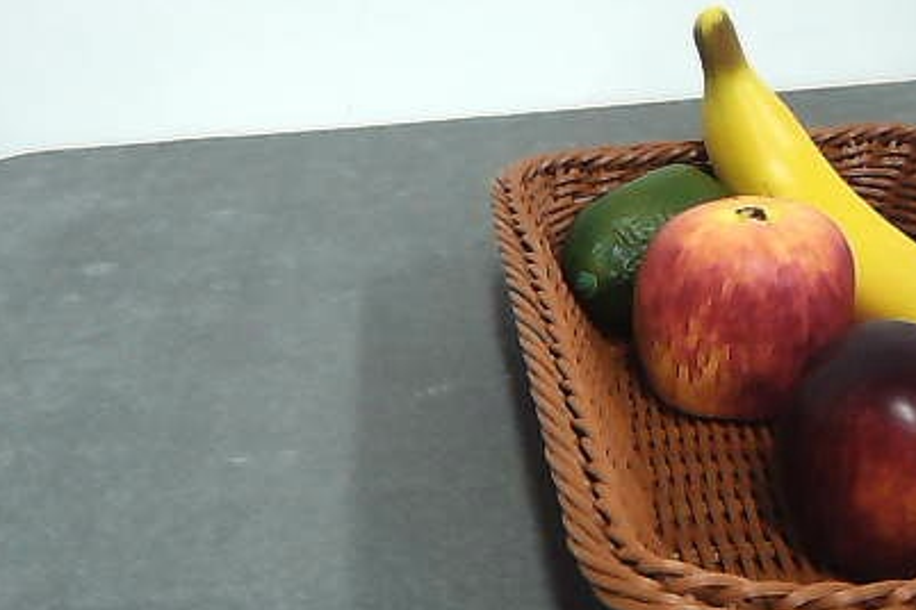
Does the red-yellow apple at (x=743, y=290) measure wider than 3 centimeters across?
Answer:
Yes.
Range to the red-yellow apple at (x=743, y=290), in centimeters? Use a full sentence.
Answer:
Seen from the camera, the red-yellow apple at (x=743, y=290) lies at a depth of 31.6 centimeters.
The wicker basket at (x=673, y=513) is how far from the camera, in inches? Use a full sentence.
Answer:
From the lens, the wicker basket at (x=673, y=513) is about 12.4 inches away.
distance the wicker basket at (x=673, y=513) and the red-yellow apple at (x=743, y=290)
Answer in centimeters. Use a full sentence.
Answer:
As the crow flies, the wicker basket at (x=673, y=513) to the red-yellow apple at (x=743, y=290) is 7.2 centimeters.
